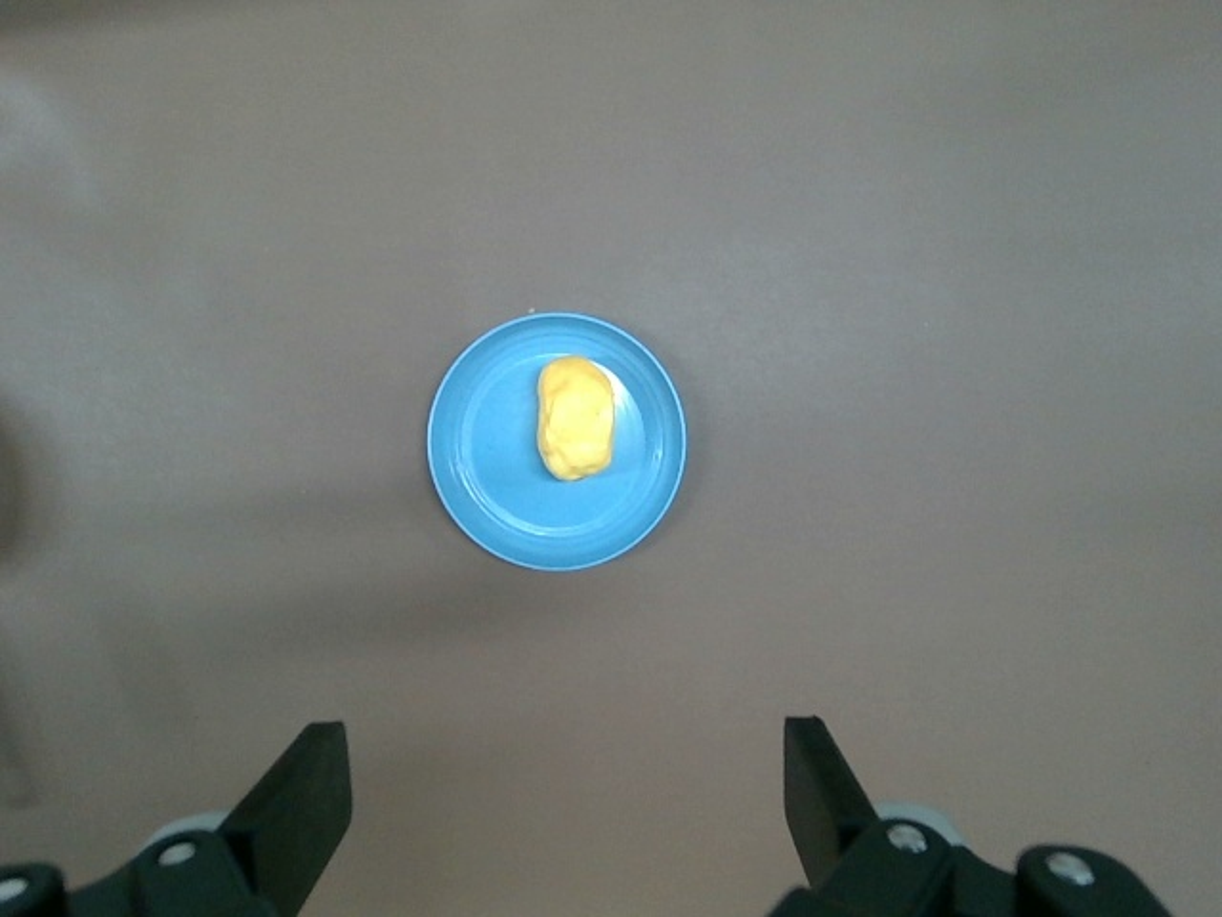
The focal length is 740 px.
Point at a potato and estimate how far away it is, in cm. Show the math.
Position in the image: (573, 417)
Opposite edges: (575, 480), (579, 356)
Span in pixels = √((579 − 575)² + (480 − 356)²) = 124 px
Physical span ≈ 9.3 cm
Depth = focal length × physical span / span in pixels = 740 × 9.3 / 124 = 55.5 cm
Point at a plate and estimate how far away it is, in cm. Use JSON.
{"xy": [478, 478], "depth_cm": 57.8}
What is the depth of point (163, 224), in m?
0.559
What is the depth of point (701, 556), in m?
0.597
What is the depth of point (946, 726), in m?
0.615
